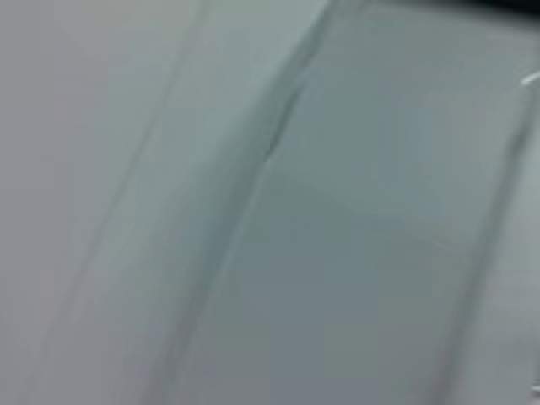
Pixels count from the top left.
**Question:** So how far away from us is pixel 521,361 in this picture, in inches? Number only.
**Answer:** 31.7

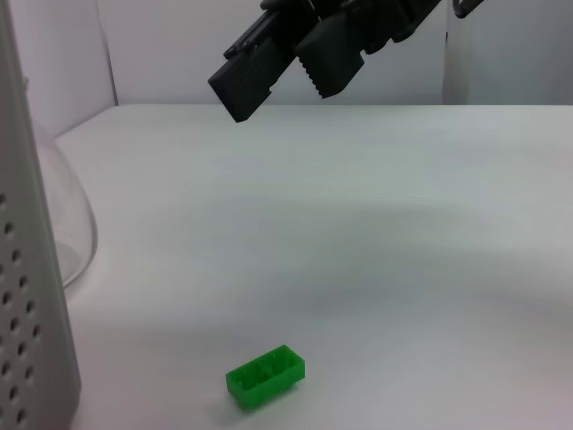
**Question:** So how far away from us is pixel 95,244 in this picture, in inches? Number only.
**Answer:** 14.8

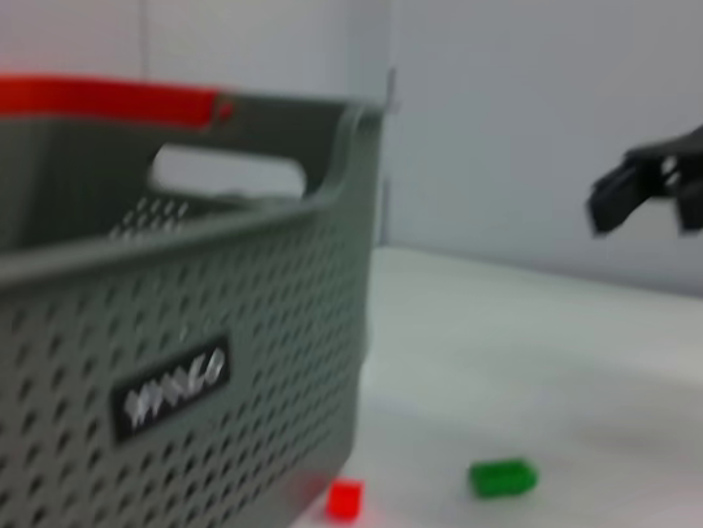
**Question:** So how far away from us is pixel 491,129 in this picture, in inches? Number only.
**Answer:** 34.5

